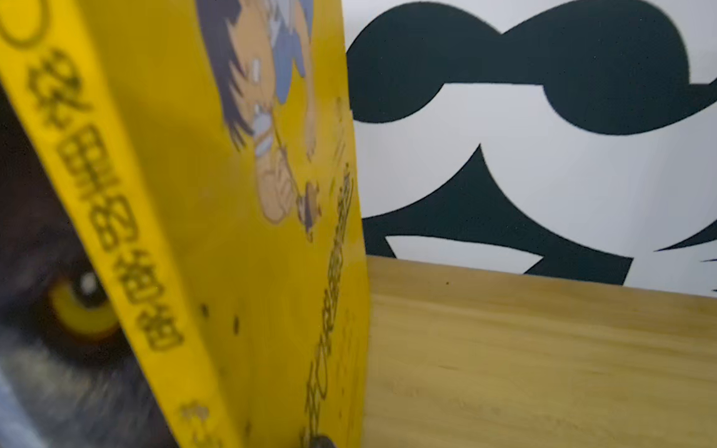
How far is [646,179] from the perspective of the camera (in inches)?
13.31

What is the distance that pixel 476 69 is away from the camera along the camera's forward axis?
0.314m

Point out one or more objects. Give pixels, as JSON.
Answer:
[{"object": "yellow book", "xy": [208, 162]}]

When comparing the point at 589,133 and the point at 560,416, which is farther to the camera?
the point at 589,133

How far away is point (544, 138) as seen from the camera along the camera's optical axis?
1.088 ft

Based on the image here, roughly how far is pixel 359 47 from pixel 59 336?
0.290 m

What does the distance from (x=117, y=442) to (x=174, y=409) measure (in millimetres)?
32

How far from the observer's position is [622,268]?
1.214 ft

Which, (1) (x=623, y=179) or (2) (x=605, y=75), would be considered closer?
(2) (x=605, y=75)

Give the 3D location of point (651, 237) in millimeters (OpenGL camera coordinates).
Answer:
(200, -8, -356)

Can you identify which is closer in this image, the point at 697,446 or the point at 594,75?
the point at 697,446

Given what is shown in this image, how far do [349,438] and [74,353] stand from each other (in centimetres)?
10.3

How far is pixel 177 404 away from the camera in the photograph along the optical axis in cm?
5.7

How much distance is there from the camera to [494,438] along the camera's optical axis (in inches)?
7.02

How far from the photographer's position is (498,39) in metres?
0.304

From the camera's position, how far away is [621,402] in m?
0.201

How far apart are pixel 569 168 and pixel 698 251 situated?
104 mm

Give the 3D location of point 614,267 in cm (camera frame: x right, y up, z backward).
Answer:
(18.4, -3.0, -37.0)
